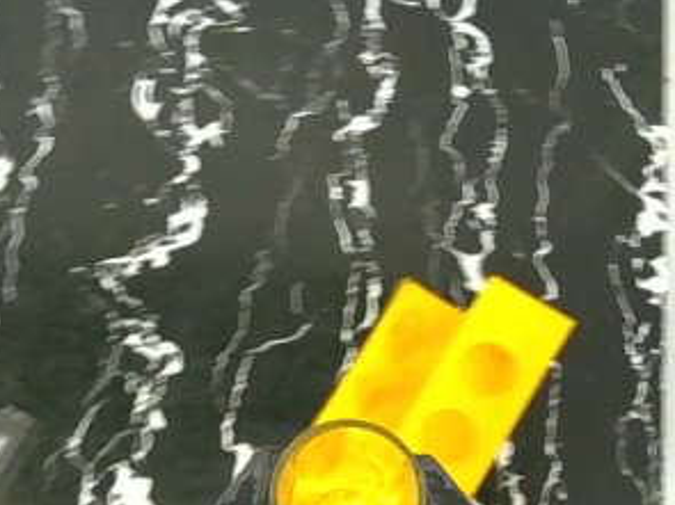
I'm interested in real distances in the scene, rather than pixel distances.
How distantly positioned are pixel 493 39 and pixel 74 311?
267 millimetres

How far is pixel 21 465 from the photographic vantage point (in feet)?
1.436

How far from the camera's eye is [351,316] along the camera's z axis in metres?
0.457

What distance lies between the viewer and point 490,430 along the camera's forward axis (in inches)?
13.71

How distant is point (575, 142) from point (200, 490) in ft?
0.873

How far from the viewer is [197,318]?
0.459 meters

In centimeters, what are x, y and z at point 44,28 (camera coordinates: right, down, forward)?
(-16.1, -12.2, 51.2)

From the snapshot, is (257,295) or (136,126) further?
(136,126)

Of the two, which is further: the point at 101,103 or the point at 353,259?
the point at 101,103

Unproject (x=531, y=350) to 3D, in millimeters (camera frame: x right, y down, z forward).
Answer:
(78, 40, 358)

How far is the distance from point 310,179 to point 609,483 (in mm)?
218

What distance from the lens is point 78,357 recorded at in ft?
1.489

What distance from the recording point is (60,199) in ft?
1.578

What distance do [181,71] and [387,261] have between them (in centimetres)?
15.5

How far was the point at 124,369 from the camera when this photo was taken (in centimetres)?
45.1

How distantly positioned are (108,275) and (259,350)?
0.290 feet

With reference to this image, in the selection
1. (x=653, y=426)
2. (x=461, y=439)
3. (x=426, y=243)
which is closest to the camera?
(x=461, y=439)

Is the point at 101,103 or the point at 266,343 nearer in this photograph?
the point at 266,343

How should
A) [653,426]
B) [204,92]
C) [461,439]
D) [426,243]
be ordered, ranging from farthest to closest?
1. [204,92]
2. [426,243]
3. [653,426]
4. [461,439]

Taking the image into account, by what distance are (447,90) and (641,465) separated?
0.726ft

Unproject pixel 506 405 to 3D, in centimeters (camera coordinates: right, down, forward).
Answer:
(6.7, 6.1, 35.1)

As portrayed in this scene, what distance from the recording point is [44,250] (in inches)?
18.60

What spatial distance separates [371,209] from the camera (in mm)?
475
